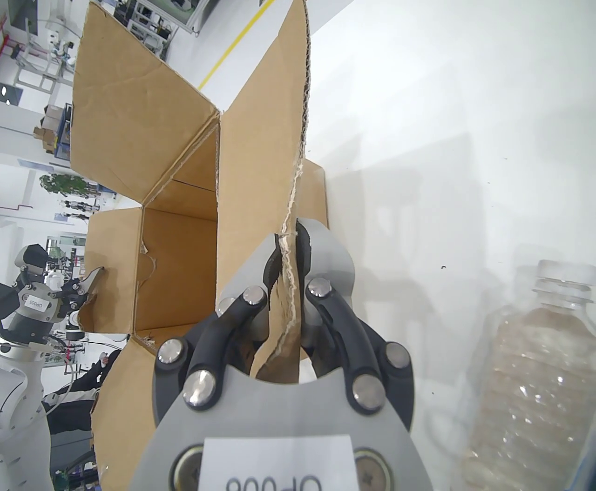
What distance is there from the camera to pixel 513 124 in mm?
167

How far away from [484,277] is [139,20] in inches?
255.90

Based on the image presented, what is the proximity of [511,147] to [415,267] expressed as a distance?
0.422ft

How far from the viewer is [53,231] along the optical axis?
5.48 m

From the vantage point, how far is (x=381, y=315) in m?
0.23

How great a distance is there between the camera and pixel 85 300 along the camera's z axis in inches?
15.18

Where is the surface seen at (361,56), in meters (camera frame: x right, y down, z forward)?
(0.094, -0.239, 0.278)

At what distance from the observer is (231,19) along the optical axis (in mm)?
2147

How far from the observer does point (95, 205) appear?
5869 mm

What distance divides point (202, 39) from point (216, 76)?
3.430 feet

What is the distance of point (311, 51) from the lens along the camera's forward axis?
1.135 feet

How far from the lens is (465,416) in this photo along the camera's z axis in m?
0.17

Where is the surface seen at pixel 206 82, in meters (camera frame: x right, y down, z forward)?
(-0.915, -1.737, 2.406)

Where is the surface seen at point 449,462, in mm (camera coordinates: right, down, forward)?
(139, 192, 172)

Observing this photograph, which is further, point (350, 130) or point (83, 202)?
point (83, 202)

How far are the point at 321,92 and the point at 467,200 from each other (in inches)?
9.97

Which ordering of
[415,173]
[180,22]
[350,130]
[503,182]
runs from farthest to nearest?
1. [180,22]
2. [350,130]
3. [415,173]
4. [503,182]

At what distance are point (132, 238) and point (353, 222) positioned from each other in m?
0.39

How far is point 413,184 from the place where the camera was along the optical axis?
0.22 metres

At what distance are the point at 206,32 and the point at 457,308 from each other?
3.81 m

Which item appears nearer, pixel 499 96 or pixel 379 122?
pixel 499 96

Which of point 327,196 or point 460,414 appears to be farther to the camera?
point 327,196

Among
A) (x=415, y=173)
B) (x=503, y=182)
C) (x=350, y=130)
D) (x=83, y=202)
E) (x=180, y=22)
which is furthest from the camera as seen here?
(x=83, y=202)
